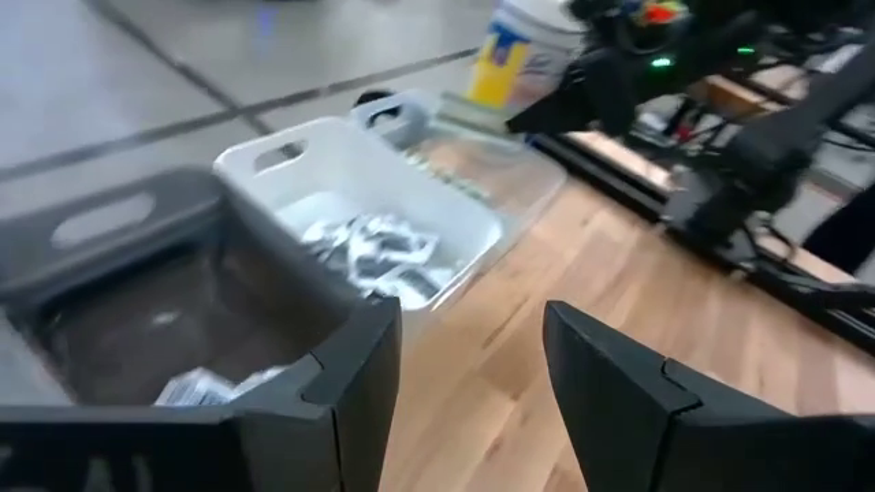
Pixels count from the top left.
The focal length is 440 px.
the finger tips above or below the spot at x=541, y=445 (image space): above
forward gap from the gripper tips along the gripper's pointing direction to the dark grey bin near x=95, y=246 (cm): 16.8
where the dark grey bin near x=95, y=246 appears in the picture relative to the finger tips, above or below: above
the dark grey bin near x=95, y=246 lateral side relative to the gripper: left
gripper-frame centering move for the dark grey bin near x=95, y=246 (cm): 23.3 left, 3.9 down
